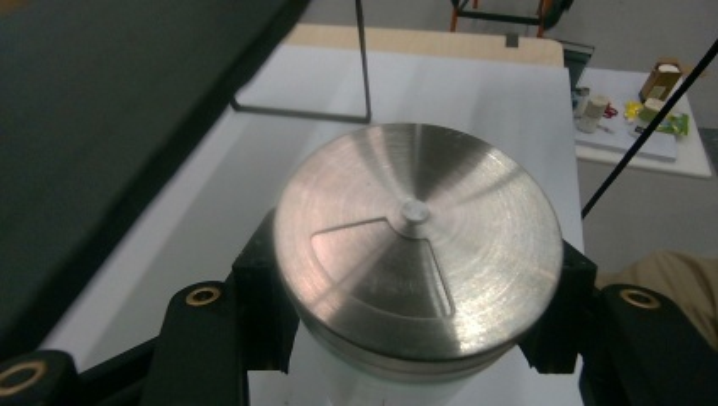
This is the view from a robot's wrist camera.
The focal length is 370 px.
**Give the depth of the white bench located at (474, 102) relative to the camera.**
~463 mm

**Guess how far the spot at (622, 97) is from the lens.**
~1322 mm

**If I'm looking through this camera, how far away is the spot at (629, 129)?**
~1215 mm

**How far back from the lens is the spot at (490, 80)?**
~490 mm

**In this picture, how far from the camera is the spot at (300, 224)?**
~73 mm

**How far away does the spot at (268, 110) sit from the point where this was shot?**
~478 mm

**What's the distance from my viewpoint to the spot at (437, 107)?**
~462 mm

